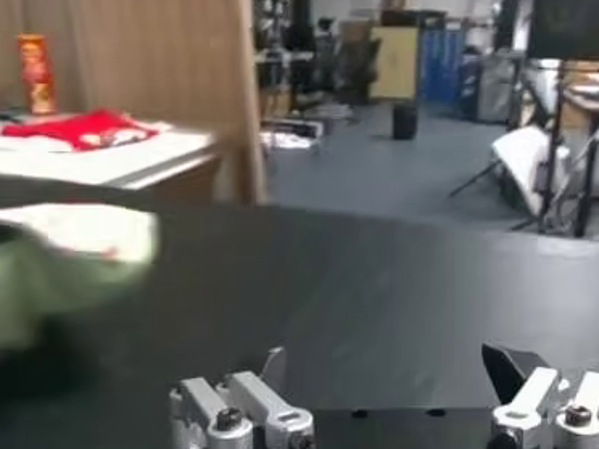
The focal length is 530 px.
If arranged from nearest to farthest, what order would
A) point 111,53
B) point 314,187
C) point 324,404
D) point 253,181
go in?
point 324,404 < point 253,181 < point 111,53 < point 314,187

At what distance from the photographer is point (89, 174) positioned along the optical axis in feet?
3.114

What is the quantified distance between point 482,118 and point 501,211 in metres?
3.369

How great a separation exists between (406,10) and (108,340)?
745.9cm

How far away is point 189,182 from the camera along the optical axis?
1.405 m

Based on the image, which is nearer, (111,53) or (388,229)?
(388,229)

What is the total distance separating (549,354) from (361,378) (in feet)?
0.479

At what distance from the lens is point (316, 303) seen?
0.472 m

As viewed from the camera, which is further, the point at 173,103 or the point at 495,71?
the point at 495,71

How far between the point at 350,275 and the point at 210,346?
0.163m

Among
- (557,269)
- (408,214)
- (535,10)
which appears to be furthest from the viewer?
(408,214)

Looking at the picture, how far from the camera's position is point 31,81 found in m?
1.501

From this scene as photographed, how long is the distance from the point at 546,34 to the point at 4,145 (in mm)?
1886

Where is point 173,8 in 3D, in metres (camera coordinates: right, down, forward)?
(-0.351, -0.609, 1.554)

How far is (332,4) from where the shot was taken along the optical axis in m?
7.277

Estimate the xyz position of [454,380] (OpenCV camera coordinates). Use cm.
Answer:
(10.8, 10.9, 35.6)

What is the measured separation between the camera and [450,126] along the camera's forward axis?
5.978 metres

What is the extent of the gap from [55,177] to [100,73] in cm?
84.4

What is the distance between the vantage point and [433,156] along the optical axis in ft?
15.120

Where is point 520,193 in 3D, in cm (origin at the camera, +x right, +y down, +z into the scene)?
(144.8, -20.0, 332.1)

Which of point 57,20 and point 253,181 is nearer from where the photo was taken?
point 253,181

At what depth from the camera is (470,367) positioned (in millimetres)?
370

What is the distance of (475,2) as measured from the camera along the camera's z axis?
683.3 cm
